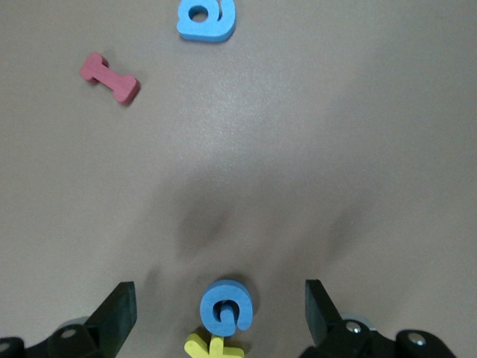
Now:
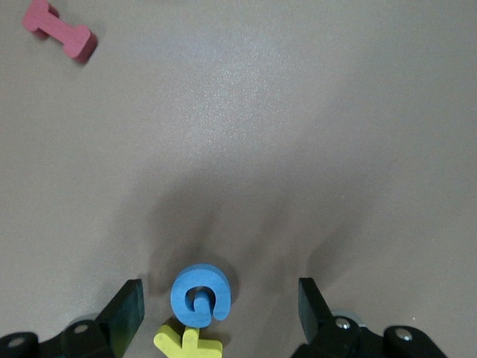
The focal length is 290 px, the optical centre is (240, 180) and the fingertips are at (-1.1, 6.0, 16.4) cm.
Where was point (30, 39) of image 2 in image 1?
[84, 85]
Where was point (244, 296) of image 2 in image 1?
[264, 308]
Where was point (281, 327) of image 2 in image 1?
[296, 336]
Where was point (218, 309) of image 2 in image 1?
[242, 320]
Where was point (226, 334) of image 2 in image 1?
[248, 342]
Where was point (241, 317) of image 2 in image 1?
[262, 327]
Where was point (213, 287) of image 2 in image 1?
[237, 301]
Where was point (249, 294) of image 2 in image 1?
[268, 306]
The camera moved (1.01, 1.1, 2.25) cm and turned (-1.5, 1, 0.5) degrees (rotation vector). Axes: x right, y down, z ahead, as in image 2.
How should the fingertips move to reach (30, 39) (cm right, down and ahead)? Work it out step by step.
In image 1: (84, 85)
Lens distortion: small
Without the rotation = (84, 85) rotated by (1.5, -1, -0.5) degrees = (75, 77)
Disparity in x = 75 − 30 = 45 px
Pixels from centre = 75 − 240 = -165 px
Depth = (focal length × move right − pixels from centre × move ahead) ÷ disparity = (290 × 1.01 − (-165) × 2.25) ÷ 45 = (292.9 − (-371.25)) ÷ 45 = 664.15 ÷ 45 = 14.8 cm
Right of the camera ≈ -10.9 cm
Down from the camera ≈ -7.3 cm
Offset = (right, down, depth) − fingertips = (-10.9, -7.3, 14.8) − (-1.1, 6.0, 16.4) = (-9.8, -13.3, -1.6) cm
Would closing now pinch that exact spot? no
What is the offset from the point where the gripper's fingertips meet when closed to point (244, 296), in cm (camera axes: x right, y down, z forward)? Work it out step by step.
In image 1: (264, 308)
Lens distortion: small
Without the rotation = (264, 308) rotated by (1.5, -1, -0.5) degrees = (260, 299)
Disparity in x = 260 − 244 = 16 px
Pixels from centre = 260 − 240 = 20 px
Depth = (focal length × move right − pixels from centre × move ahead) ÷ disparity = (290 × 1.01 − 20 × 2.25) ÷ 16 = (292.9 − 45) ÷ 16 = 247.9 ÷ 16 = 15.5 cm
Right of the camera = (x − centre x) × depth ÷ focal length = (244 − 240) × 15.5 ÷ 290 = 0.2 cm
Down from the camera = (y − centre y) × depth ÷ focal length = (296 − 180) × 15.5 ÷ 290 = 6.2 cm
Offset = (right, down, depth) − fingertips = (0.2, 6.2, 15.5) − (-1.1, 6.0, 16.4) = (1.3, 0.2, -0.9) cm
Would closing now pinch that exact spot? yes
